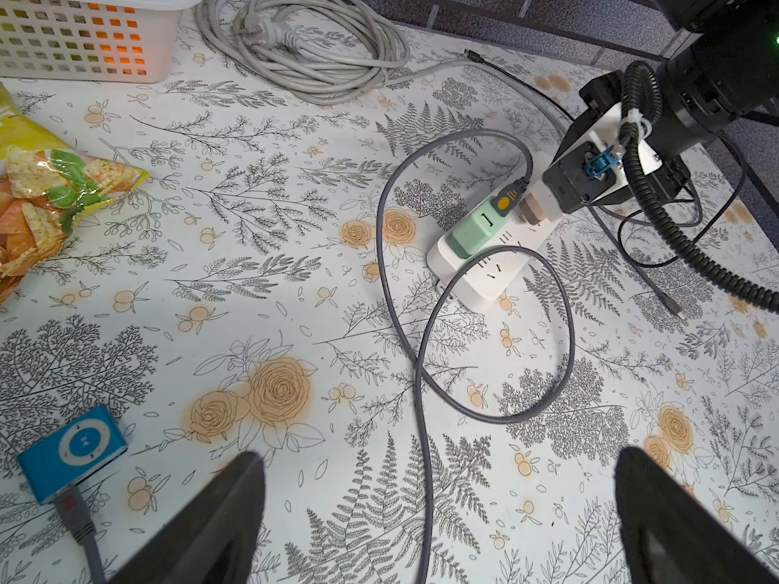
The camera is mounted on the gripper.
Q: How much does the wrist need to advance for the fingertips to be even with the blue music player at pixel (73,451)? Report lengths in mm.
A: 90
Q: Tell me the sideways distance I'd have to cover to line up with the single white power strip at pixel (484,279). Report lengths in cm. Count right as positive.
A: 4.6
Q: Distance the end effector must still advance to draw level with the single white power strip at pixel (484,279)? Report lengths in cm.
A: 25.4
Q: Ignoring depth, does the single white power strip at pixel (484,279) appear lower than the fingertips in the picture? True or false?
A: false
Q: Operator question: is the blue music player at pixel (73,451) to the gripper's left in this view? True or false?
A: true
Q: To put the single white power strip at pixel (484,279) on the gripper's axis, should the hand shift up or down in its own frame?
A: down
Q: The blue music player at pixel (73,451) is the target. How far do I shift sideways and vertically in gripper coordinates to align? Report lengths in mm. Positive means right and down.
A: [-197, 115]
